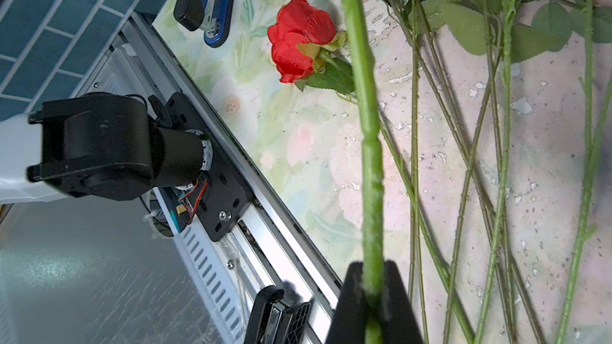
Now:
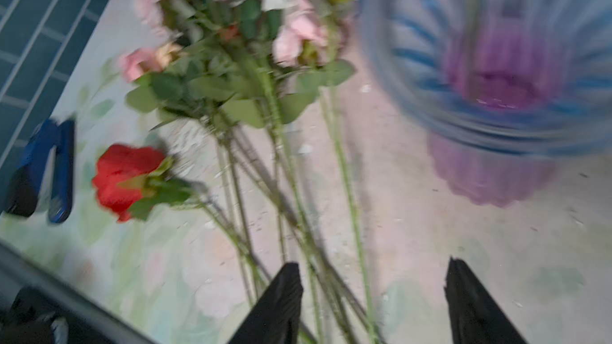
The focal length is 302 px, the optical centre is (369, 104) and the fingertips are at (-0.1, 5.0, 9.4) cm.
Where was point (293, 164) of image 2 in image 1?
[501, 118]
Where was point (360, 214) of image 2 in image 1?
[583, 226]
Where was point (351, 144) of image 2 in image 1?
[599, 135]
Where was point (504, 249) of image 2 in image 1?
out of view
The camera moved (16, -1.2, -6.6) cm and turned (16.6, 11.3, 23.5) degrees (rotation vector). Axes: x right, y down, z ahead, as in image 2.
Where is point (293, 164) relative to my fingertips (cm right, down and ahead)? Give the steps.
Same point in image 1: (501, 118)
Lens distortion: small
Without the rotation = (501, 118) rotated by (-16.6, -11.3, -23.5) degrees = (451, 162)
Parallax in x = 451 − 293 = 158 px
Pixels from centre = 451 − 369 = 82 px
Depth = (focal length × move right − pixels from centre × move ahead) / parallax = (302 × 16 − 82 × (-6.6)) / 158 = (4832 − (-541.2)) / 158 = 5373.2 / 158 = 34.0 cm
Right of the camera ≈ -8.6 cm
Down from the camera ≈ 6.4 cm
Offset = (right, down, depth) − fingertips = (-8.6, 6.4, 34.0) − (-0.1, 5.0, 9.4) = (-8.5, 1.4, 24.6) cm
Between the fingers? no
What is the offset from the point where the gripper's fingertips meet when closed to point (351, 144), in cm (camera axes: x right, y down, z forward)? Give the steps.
Same point in image 1: (599, 135)
Lens distortion: small
Without the rotation = (599, 135) rotated by (-16.6, -11.3, -23.5) degrees = (533, 139)
Parallax in x = 533 − 351 = 182 px
Pixels from centre = 533 − 369 = 164 px
Depth = (focal length × move right − pixels from centre × move ahead) / parallax = (302 × 16 − 164 × (-6.6)) / 182 = (4832 − (-1082.4)) / 182 = 5914.4 / 182 = 32.5 cm
Right of the camera ≈ -1.9 cm
Down from the camera ≈ 4.1 cm
Offset = (right, down, depth) − fingertips = (-1.9, 4.1, 32.5) − (-0.1, 5.0, 9.4) = (-1.8, -0.9, 23.1) cm
Between the fingers? no
